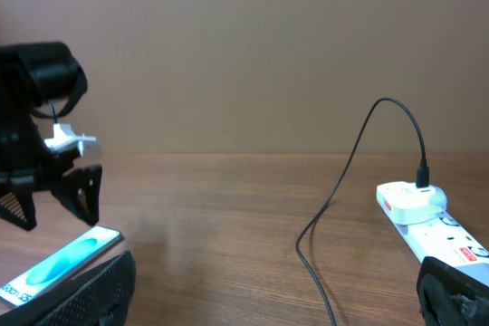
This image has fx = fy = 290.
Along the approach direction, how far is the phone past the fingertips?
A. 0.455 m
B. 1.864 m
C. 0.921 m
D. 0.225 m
D

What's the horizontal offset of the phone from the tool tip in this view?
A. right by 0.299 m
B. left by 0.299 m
B

